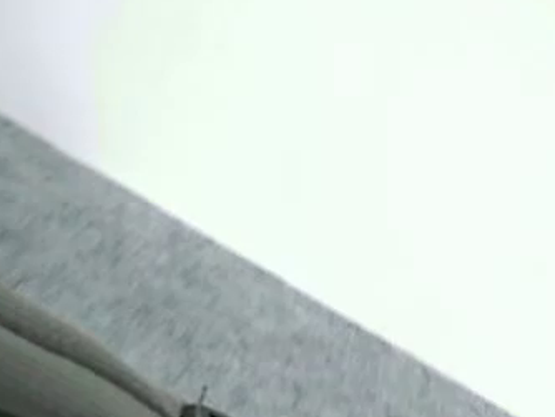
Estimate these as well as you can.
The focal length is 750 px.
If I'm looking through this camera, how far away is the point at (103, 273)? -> 33.1 centimetres
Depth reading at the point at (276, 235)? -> 38.1 centimetres
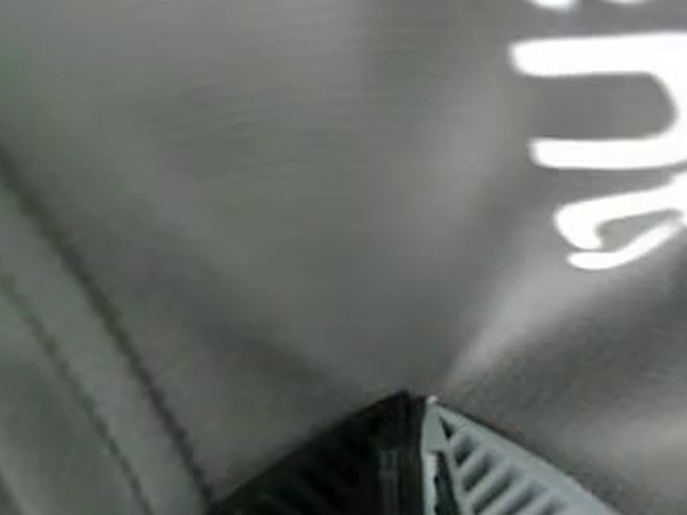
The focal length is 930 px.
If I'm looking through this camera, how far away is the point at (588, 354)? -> 13.4 centimetres
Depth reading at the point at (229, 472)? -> 14.5 centimetres
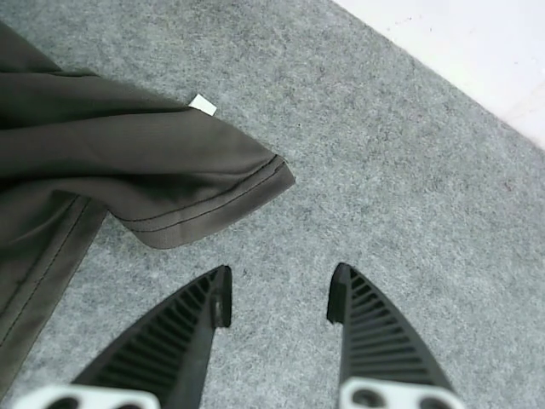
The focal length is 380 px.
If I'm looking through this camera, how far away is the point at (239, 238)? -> 22.3 centimetres
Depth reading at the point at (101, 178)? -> 19.0 centimetres
